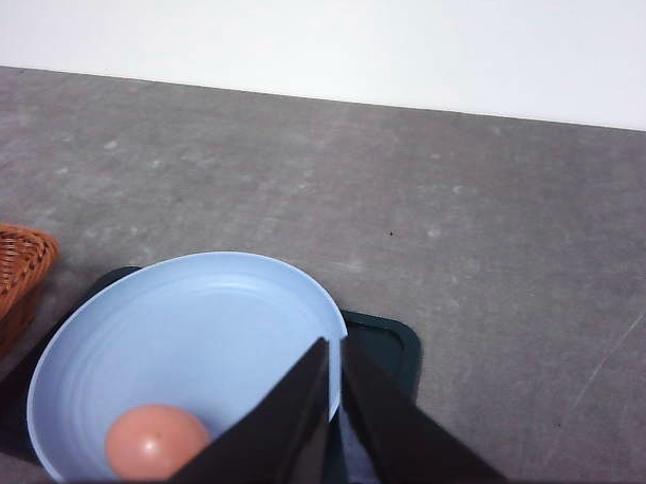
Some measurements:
What distance is pixel (625, 371) from the camera at? I need it in cm. Answer in a sentence.

From where the picture was taken, pixel (625, 371) is about 33.4 cm away.

What distance is pixel (254, 60) from the camera at? I need it in cm. Answer in a sentence.

From where the picture was taken, pixel (254, 60) is about 69.7 cm away.

What distance is pixel (406, 53) from the camera at? I need it in cm. Answer in a sentence.

From where the picture was taken, pixel (406, 53) is about 63.1 cm away.

What distance is pixel (1, 244) from the camera at? I need it in cm. Answer in a sentence.

From where the picture was taken, pixel (1, 244) is about 37.6 cm away.

What distance is pixel (222, 447) from the camera at? I need it in cm. Answer in a sentence.

From where the picture was taken, pixel (222, 447) is about 7.4 cm away.

What distance is pixel (72, 20) from the camera at? I need it in cm. Answer in a sentence.

From where the picture was taken, pixel (72, 20) is about 74.0 cm away.

